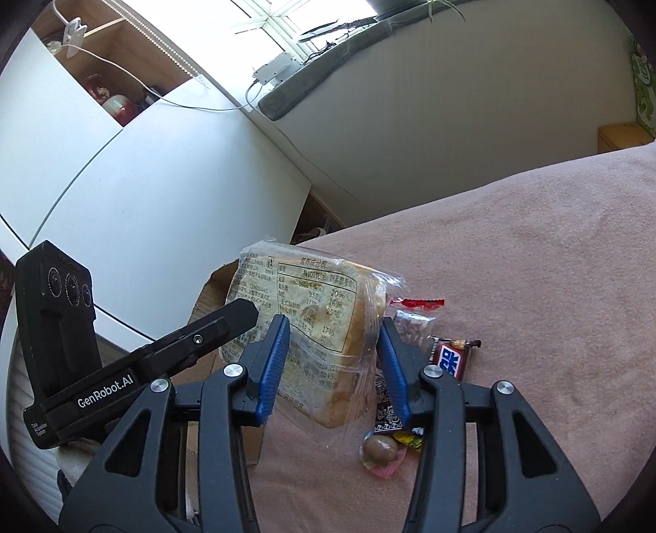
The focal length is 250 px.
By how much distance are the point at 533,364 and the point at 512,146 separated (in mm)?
615

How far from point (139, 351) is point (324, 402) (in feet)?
0.259

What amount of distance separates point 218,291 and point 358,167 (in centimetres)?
49.6

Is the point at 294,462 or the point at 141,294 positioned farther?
the point at 141,294

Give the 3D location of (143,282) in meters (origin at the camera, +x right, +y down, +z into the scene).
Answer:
(-0.326, 0.041, 0.351)

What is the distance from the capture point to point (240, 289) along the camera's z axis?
15.5 centimetres

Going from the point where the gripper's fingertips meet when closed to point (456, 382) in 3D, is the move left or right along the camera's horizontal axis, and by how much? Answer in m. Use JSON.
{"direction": "right", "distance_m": 0.040}

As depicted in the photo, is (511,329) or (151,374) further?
(511,329)

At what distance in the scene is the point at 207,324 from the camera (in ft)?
0.388

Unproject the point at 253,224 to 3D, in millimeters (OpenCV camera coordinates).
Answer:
(-182, -83, 581)

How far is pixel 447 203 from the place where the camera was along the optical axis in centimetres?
24.2

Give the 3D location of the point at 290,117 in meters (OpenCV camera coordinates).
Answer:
(-0.106, -0.376, 0.592)

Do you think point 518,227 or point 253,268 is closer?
point 253,268

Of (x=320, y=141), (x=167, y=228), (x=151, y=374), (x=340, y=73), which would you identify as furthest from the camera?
(x=320, y=141)

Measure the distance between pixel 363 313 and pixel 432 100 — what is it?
582 mm

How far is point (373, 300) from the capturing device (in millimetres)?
95

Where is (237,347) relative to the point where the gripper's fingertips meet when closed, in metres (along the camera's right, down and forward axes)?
(-0.060, 0.020, 0.018)

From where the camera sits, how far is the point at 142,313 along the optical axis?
13.28 inches

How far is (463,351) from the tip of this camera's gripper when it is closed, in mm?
93

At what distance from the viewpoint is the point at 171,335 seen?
0.332 feet

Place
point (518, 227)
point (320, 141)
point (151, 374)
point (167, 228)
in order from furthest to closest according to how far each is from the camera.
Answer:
1. point (320, 141)
2. point (167, 228)
3. point (518, 227)
4. point (151, 374)

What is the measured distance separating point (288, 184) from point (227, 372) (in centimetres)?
68.2

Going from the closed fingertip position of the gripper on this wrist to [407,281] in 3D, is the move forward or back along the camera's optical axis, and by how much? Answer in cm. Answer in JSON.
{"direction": "forward", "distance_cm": 9.6}

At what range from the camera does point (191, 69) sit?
0.457 m

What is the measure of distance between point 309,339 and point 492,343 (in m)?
0.135

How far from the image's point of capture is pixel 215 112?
1.727 ft

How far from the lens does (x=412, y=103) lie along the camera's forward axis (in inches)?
19.12
